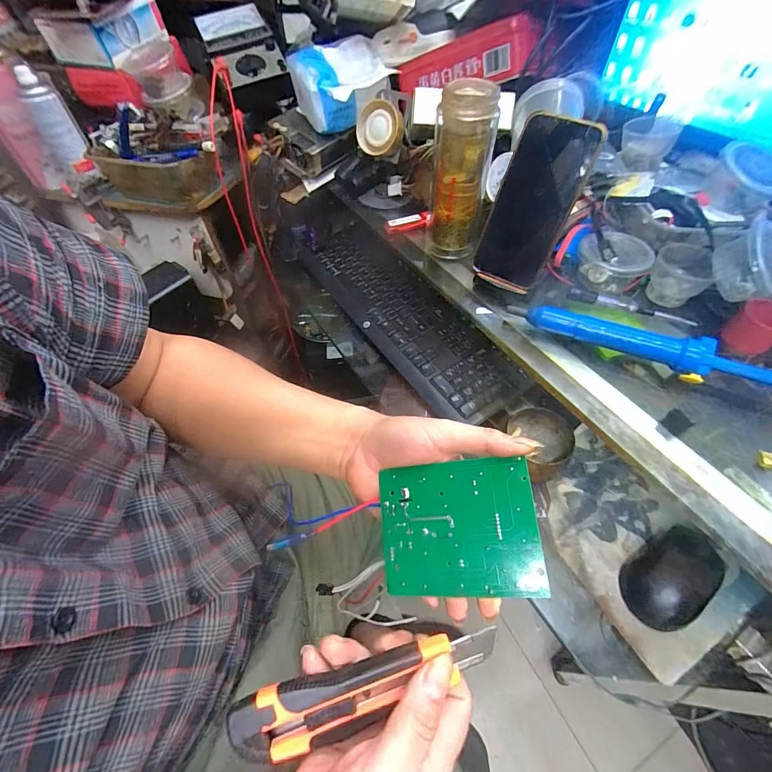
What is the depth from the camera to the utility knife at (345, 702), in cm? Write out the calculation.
Edge pixels: (237, 754), (494, 626)
Real size across the view: about 17.9 cm
Apparent size = sqrt((494 - 237)^2 + (754 - 626)^2) = 287 px
Focal length: about 380 px
Depth = focal length * real size / apparent size = 380 * 17.9 / 287 = 23.7 cm
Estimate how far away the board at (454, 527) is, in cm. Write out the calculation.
Edge pixels: (381, 527), (539, 528)
Real size across the view: about 11.5 cm
Apparent size = sqrt((539 - 381)^2 + (528 - 527)^2) = 158 px
Depth = focal length * real size / apparent size = 380 * 11.5 / 158 = 27.7 cm
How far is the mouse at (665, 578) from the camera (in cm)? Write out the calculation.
Edge pixels: (710, 539), (633, 616)
Real size across the view: about 10.6 cm
Apparent size = sqrt((710 - 633)^2 + (616 - 539)^2) = 109 px
Depth = focal length * real size / apparent size = 380 * 10.6 / 109 = 37.0 cm
